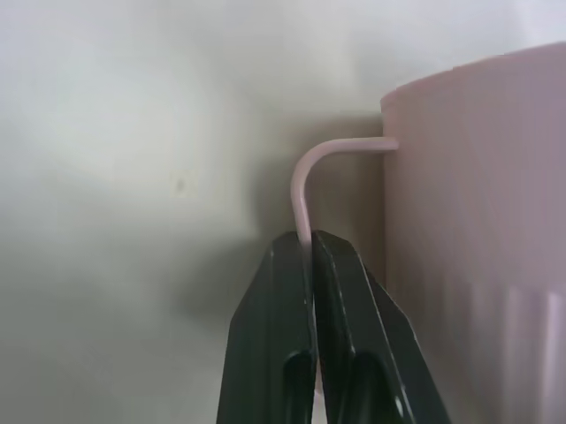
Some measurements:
camera to pixel (x=282, y=29) distance pls
1) 1.8 in
2) 3.8 in
2
camera to the thin loop handle at (x=298, y=180) distance pls
1) 2.3 in
2) 3.4 in
2
camera to pixel (x=210, y=187) distance pls
1) 3.6 in
2) 7.5 in
3) 2.5 in
4) 5.2 in
1
camera to pixel (x=361, y=83) distance pls
1) 1.1 in
2) 4.1 in
3) 2.1 in
2
